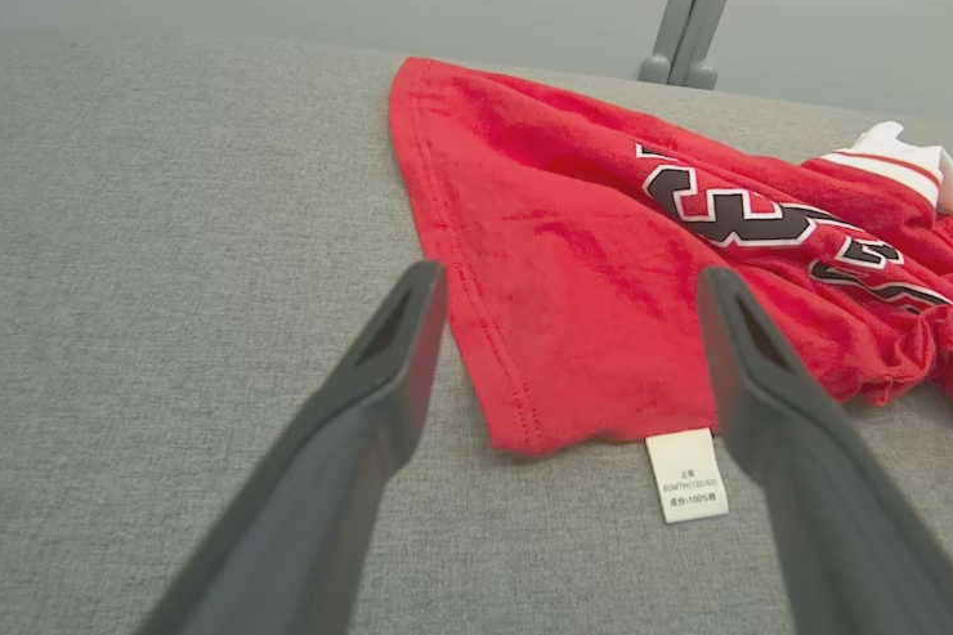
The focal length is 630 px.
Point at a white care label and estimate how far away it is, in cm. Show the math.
Position in the image: (689, 472)
Edge pixels: (656, 483), (717, 468)
Apparent size = √((717 - 656)² + (483 - 468)²) = 63 px
Real size ≈ 2.4 cm
Depth = focal length × real size / apparent size = 630 × 2.4 / 63 = 24.0 cm
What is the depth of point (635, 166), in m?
0.312
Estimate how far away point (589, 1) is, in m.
0.770
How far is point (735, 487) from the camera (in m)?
0.234
